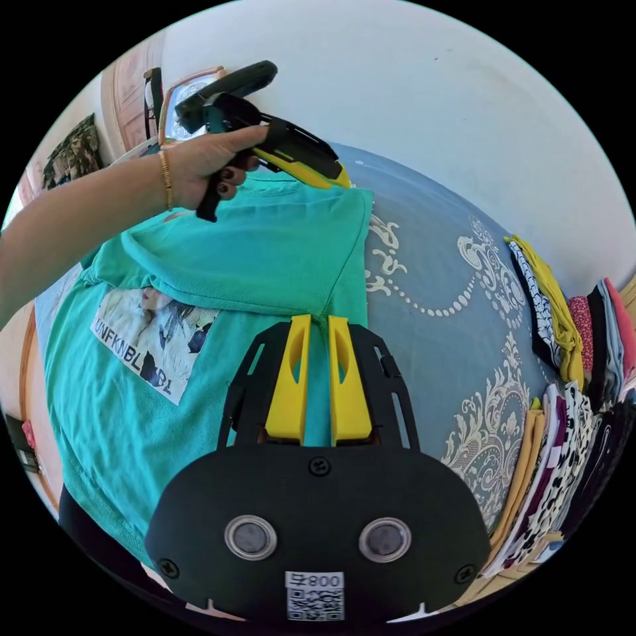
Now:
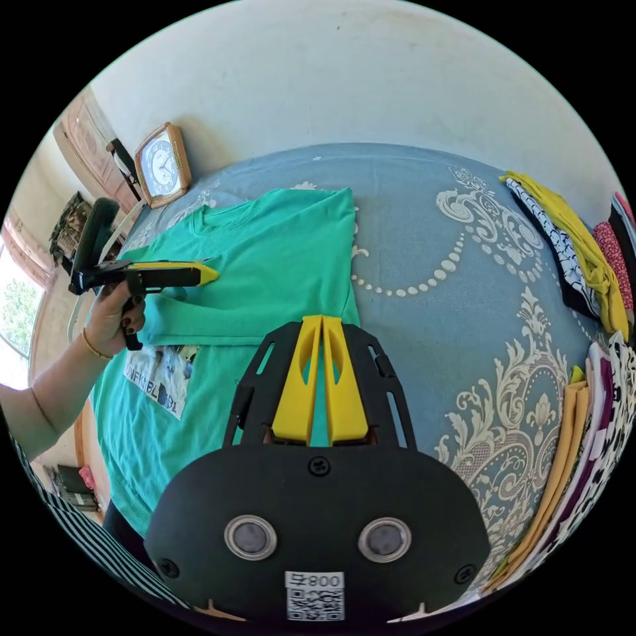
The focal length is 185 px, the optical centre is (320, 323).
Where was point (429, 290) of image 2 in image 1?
[449, 316]
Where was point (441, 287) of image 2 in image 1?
[456, 315]
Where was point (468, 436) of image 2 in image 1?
[466, 434]
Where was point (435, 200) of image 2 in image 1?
[456, 242]
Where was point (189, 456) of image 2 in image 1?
[188, 452]
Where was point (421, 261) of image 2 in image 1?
[444, 290]
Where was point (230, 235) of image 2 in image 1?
[265, 203]
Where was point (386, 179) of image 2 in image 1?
[420, 209]
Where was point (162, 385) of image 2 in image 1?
[150, 354]
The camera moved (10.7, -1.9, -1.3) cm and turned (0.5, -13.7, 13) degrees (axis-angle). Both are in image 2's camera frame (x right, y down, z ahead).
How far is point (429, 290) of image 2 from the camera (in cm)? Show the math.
In image 1: (449, 316)
Lens distortion: too large to triangulate
Estimated depth ~ 20.3 cm
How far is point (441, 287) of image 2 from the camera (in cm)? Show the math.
In image 1: (456, 315)
Lens distortion: too large to triangulate
Estimated depth ~ 20.1 cm
